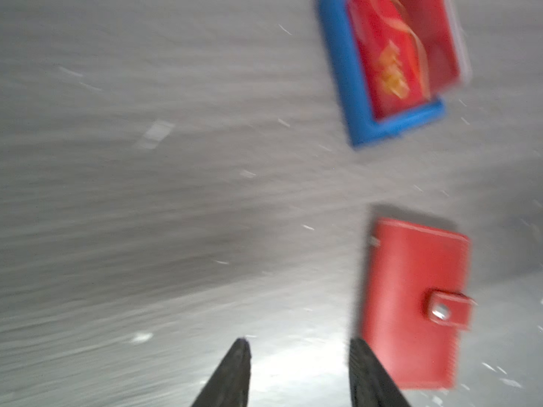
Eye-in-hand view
Centering the tool tip on the holder at (414, 305) calls for a sideways translation of 3.4 inches to the right.
In the tool frame, the up-or-down offset from the tool line to the red card at (407, 55) is 4.0 inches up.
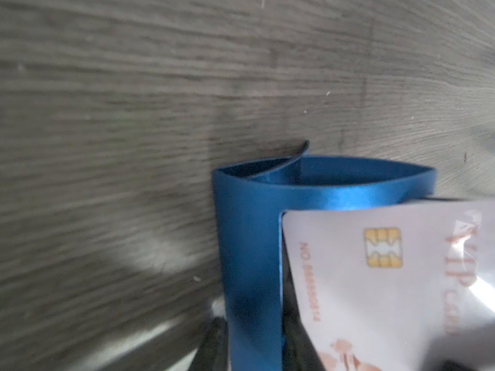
In the tool frame, the up-or-down offset from the tool line to the blue rack at (249, 230) is 1.6 inches up.
